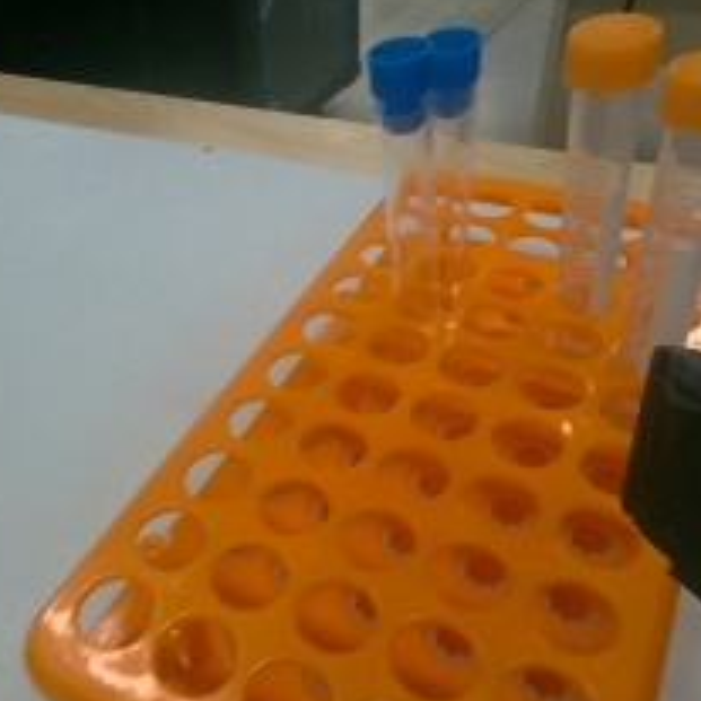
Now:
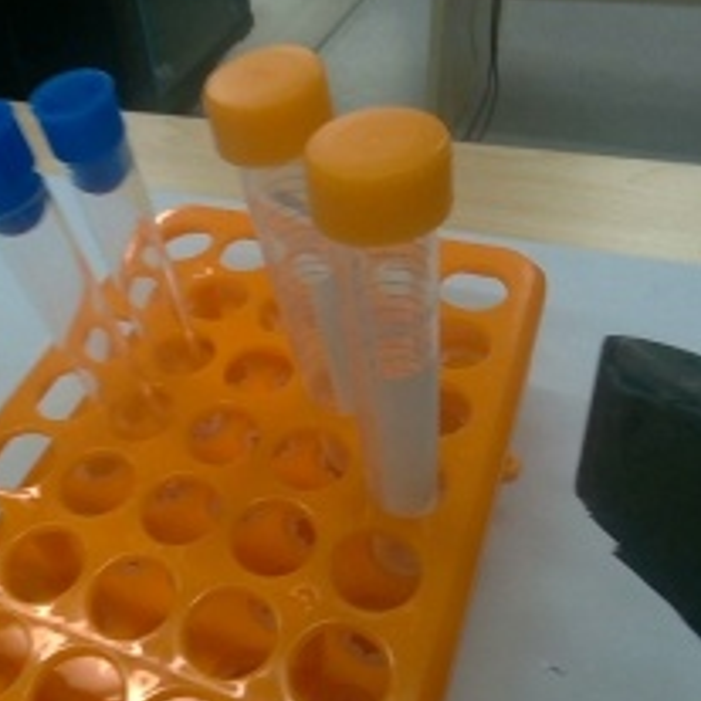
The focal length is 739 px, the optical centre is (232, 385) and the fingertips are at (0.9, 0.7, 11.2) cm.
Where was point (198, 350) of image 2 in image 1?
[464, 265]
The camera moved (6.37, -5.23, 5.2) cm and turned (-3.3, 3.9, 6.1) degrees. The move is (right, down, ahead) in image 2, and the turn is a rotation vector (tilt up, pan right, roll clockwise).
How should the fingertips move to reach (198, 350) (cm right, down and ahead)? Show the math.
In image 1: (464, 265)
Lens distortion: small
Without the rotation = (464, 265) rotated by (3.3, -3.9, -6.1) degrees = (396, 202)
Disparity in x = 396 - 198 = 198 px
Pixels from centre = 396 - 232 = 164 px
Depth = (focal length · move right - pixels from centre · move ahead) / disparity = (739 · 6.37 - 164 · 5.2) / 198 = (4707.43 - 852.8) / 198 = 3854.63 / 198 = 19.5 cm
Right of the camera = (x - centre x) · depth / focal length = (198 - 232) · 19.5 / 739 = -0.9 cm
Down from the camera = (y - centre y) · depth / focal length = (350 - 385) · 19.5 / 739 = -0.9 cm
Offset = (right, down, depth) - fingertips = (-0.9, -0.9, 19.5) - (0.9, 0.7, 11.2) = (-1.8, -1.6, 8.3) cm
Would the fingertips close on that exact spot? no
